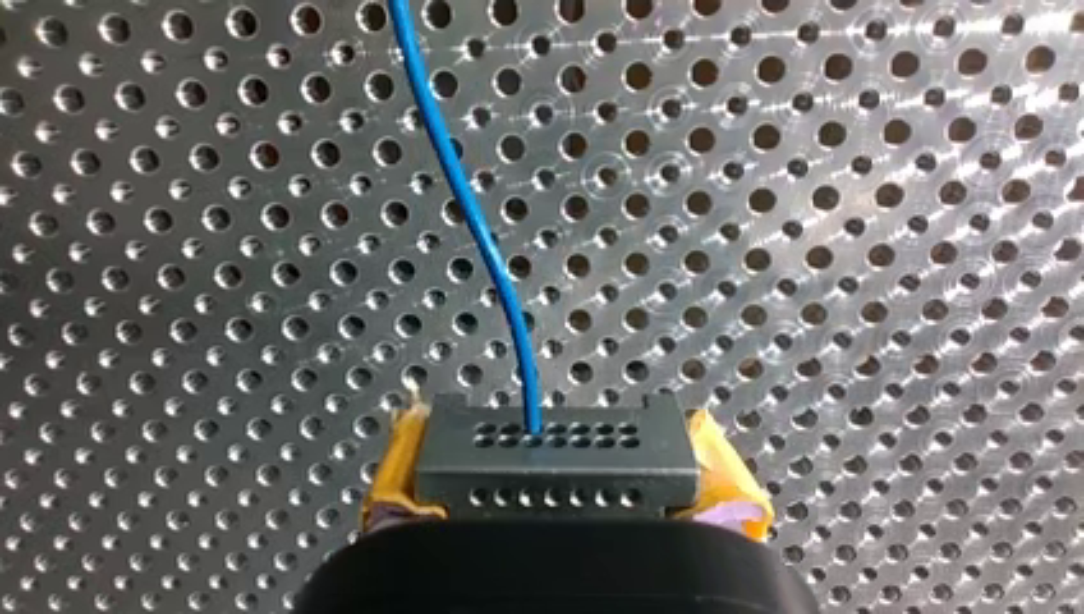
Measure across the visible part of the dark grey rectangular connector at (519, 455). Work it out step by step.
True span ≈ 4.4 cm
Opposite edges: (420, 455), (694, 455)
Span in pixels = 694 − 420 = 274 px
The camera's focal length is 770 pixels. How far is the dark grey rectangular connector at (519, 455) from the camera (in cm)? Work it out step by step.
Depth = focal length × true span ÷ span in pixels = 770 × 4.4 ÷ 274 = 12.4 cm
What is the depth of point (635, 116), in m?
0.242
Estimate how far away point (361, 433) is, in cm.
29.0
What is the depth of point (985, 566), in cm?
30.2
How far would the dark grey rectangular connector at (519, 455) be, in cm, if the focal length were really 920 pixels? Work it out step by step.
Depth = focal length × true span ÷ span in pixels = 920 × 4.4 ÷ 274 = 14.8 cm
